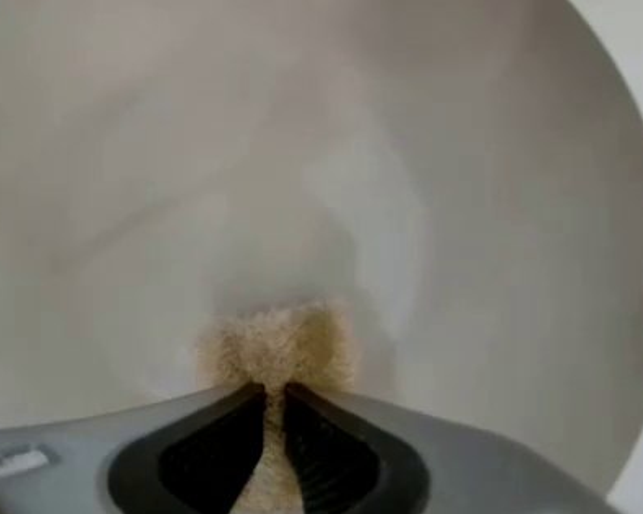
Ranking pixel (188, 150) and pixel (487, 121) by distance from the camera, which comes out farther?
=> Pixel (487, 121).
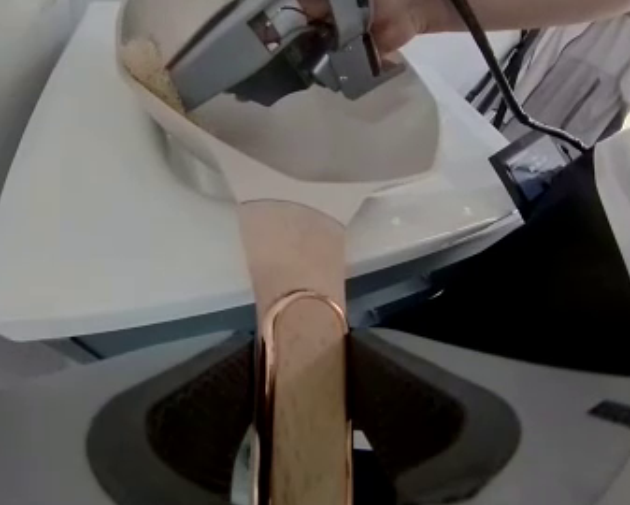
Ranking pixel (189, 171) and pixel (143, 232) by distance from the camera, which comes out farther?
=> Pixel (189, 171).
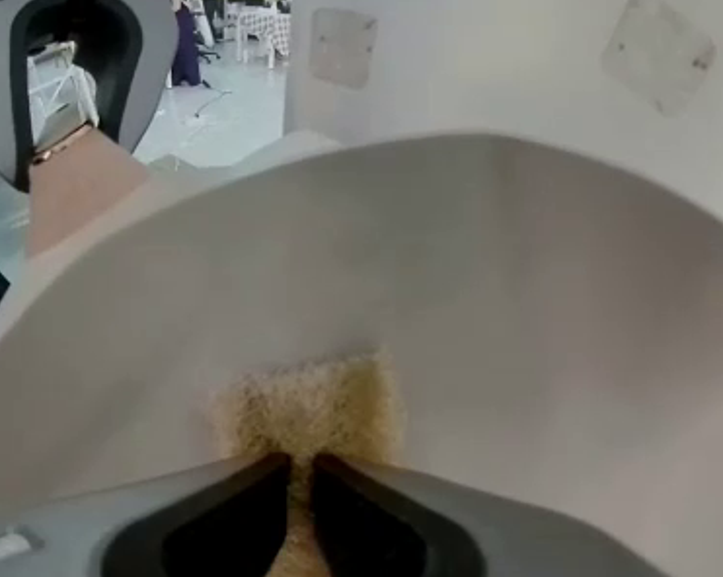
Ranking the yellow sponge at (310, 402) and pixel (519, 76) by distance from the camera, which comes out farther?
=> Pixel (519, 76).
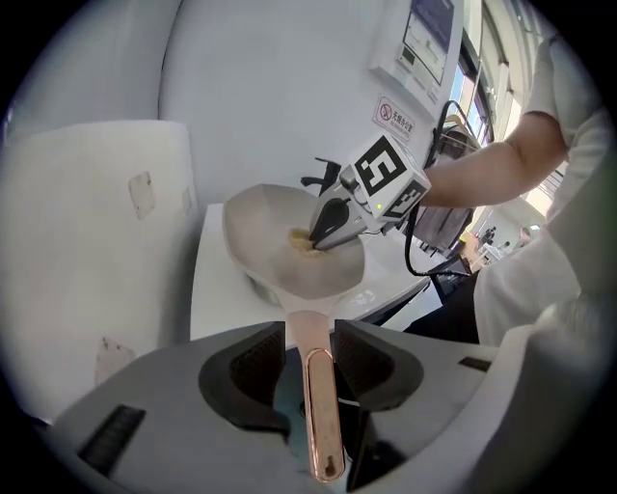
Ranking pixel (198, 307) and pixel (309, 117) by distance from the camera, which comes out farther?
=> Pixel (309, 117).
